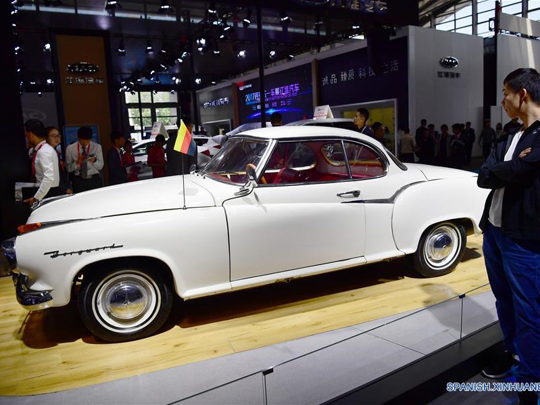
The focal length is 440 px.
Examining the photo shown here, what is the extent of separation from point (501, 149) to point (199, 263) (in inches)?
87.7

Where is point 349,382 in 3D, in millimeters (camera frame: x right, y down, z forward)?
(432, 972, 2359)

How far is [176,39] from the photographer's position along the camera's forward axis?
1958cm

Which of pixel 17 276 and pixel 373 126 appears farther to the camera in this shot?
pixel 373 126

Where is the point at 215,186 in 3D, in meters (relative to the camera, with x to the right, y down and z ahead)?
(-0.46, -0.14, 3.69)

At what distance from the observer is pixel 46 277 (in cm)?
312

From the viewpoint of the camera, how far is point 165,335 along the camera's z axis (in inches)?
135

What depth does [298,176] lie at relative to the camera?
415 cm

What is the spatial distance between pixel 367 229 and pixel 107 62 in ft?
29.2

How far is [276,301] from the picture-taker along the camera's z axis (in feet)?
13.1

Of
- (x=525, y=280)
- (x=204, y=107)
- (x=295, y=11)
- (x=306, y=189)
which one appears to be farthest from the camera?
(x=204, y=107)

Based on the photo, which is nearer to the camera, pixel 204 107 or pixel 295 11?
pixel 295 11

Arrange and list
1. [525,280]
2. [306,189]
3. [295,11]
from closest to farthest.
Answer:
[525,280], [306,189], [295,11]

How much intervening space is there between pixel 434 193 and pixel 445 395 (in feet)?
7.31

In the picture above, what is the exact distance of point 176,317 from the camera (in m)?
3.76

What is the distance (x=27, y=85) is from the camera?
30643mm

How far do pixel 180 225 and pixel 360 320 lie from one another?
163cm

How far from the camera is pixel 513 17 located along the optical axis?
16.6 m

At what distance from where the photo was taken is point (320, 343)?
317 cm

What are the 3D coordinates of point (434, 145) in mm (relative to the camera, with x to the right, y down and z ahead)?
(4501, -1567, 11841)

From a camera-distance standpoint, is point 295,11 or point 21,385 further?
point 295,11

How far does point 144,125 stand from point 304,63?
57.0 feet

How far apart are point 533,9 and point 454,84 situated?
456 inches
